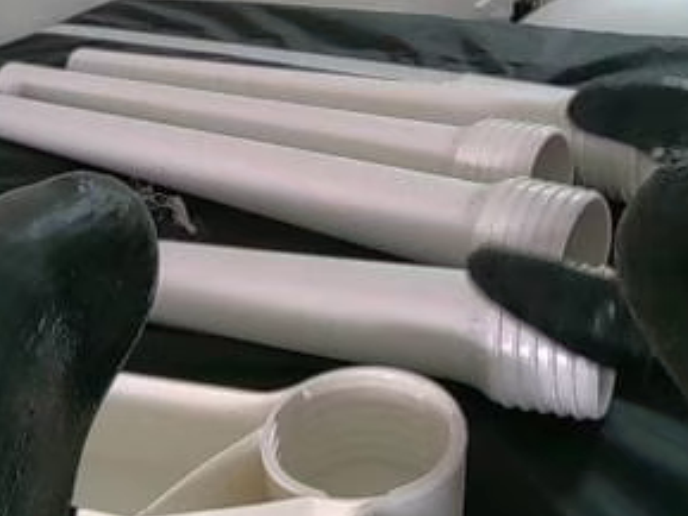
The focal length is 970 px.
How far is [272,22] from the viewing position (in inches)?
27.82

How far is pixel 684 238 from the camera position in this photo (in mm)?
90

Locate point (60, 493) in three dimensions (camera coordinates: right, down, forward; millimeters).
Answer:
(-23, 19, 80)

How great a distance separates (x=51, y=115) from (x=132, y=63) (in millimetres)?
77

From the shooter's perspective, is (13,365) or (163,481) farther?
(163,481)

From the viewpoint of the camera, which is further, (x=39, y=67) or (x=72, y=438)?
(x=39, y=67)

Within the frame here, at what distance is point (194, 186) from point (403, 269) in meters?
0.151

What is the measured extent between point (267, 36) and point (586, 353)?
45.2cm

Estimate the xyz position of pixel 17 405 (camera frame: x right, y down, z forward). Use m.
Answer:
(-0.023, 0.010, 0.069)

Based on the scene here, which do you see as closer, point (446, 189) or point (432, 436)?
point (432, 436)

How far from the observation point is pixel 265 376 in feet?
1.088

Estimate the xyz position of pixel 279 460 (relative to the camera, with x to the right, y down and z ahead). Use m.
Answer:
(-0.018, 0.054, 0.268)

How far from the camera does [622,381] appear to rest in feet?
1.051

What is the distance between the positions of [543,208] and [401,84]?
0.147 m

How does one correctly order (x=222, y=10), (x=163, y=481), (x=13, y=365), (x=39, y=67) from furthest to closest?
(x=222, y=10) > (x=39, y=67) > (x=163, y=481) > (x=13, y=365)

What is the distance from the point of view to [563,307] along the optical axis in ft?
0.958

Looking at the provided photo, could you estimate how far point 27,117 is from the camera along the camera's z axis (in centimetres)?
52.3

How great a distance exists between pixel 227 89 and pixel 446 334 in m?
0.259

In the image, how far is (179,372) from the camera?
33.5 cm

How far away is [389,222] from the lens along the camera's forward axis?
15.29 inches

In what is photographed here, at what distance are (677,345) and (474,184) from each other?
29.0 cm

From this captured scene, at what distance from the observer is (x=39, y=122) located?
51.5 cm

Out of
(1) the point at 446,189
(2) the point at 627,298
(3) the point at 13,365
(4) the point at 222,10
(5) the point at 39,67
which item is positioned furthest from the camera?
(4) the point at 222,10
